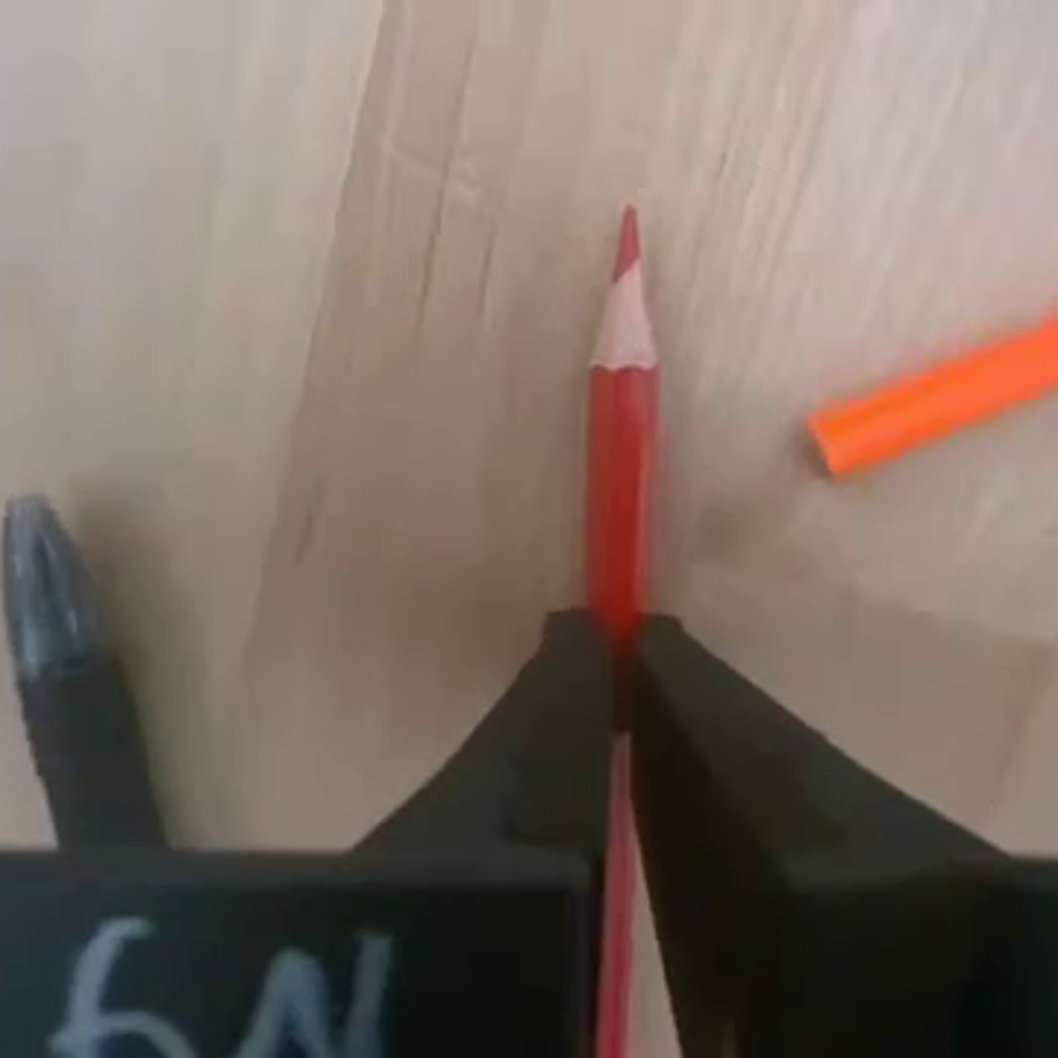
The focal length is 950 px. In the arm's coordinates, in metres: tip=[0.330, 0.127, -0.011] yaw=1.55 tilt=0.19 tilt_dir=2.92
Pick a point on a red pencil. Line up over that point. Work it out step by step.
Red pencil: pixel (618, 442)
Where the gripper would land: (612, 686)
Error right in the image ≈ -0.001 m
Error up in the image ≈ 0.028 m
Image right, in the arm's axes = (cos(yaw), sin(yaw)) = (cos(1.55), sin(1.55)) = (0.021, 1.000)
Image up, in the arm's axes = (-sin(yaw), cos(yaw)) = (-1.000, 0.021)
Move = error right × image right + error up × image up = -0.001 × (0.021, 1.000) + 0.028 × (-1.000, 0.021) = (-0.028, 0.000) m
New position = tip + move = (0.330, 0.127) + (-0.028, 0.000) = (0.302, 0.127) m
Distance to move = √((-0.028)² + 0.000²) = 0.028 m
Already lined up (within 0.02 m)? 0.028 ≥ 0.02, so no
